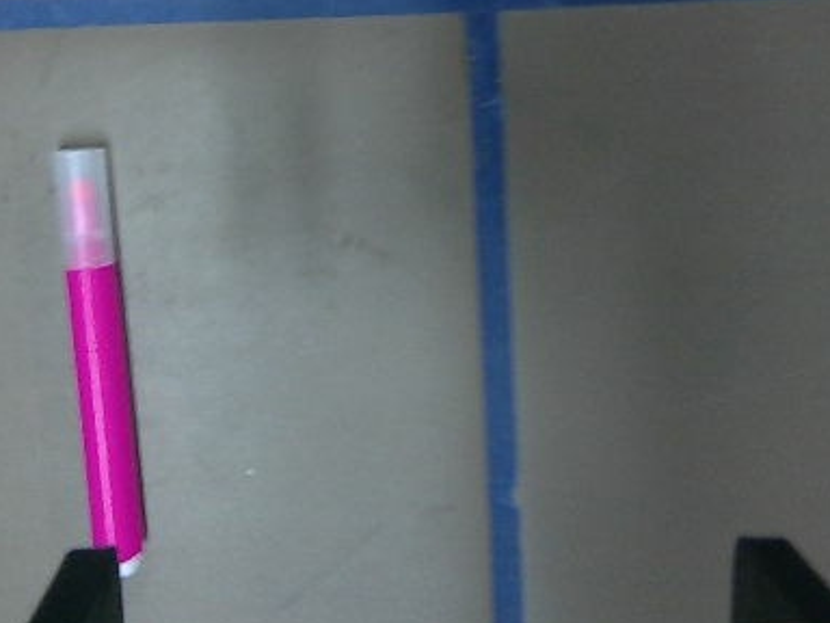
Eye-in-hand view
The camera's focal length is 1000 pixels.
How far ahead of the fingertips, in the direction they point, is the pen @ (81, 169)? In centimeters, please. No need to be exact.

15 cm

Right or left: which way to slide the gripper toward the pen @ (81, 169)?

left

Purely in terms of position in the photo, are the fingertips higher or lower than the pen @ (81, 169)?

lower

